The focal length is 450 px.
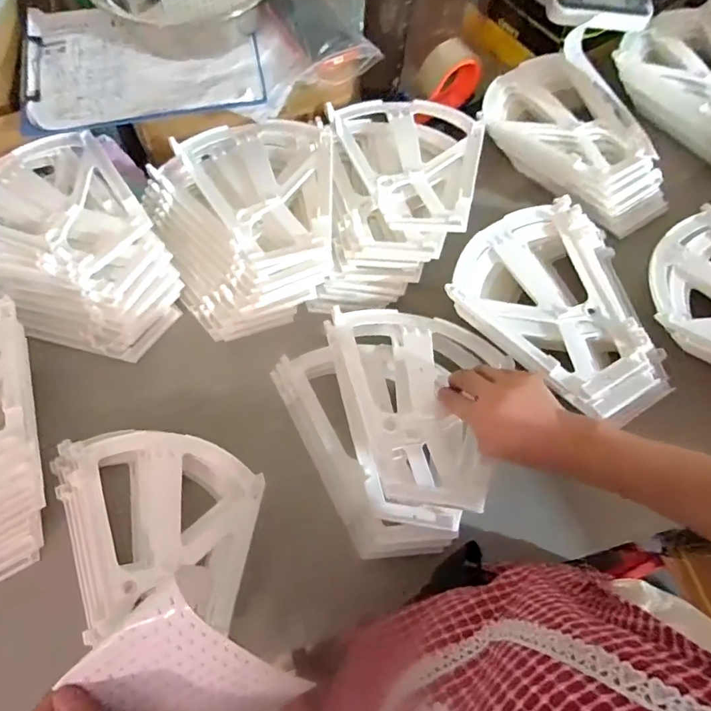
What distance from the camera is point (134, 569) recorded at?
44.6 centimetres

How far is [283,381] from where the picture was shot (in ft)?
1.858

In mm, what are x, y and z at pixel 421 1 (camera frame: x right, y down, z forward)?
(98, -562, 796)

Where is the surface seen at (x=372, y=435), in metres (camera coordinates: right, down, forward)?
(0.015, 0.086, 0.474)

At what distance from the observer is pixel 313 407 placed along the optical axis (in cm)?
54.7

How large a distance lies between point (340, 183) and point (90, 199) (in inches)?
13.09

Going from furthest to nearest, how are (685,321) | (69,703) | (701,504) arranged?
1. (685,321)
2. (701,504)
3. (69,703)

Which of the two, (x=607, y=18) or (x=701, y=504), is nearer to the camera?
(x=701, y=504)

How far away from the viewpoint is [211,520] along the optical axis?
0.475 meters

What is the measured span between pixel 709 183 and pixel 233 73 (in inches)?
28.91

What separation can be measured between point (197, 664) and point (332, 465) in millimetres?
247

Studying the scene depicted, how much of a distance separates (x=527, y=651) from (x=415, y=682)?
0.080 m

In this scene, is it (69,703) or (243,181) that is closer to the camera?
(69,703)

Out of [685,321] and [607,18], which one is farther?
[607,18]

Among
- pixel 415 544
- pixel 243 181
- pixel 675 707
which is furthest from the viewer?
pixel 243 181

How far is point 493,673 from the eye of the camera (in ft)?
0.859

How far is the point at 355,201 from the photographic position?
0.633 meters

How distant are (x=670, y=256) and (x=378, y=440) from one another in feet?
1.515

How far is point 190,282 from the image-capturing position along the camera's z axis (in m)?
0.612

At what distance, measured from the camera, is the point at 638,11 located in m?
0.752

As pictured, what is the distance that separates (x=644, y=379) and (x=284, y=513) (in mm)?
443

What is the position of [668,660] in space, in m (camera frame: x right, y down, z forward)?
(0.153, 0.152, 0.223)

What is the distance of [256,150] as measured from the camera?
2.119ft
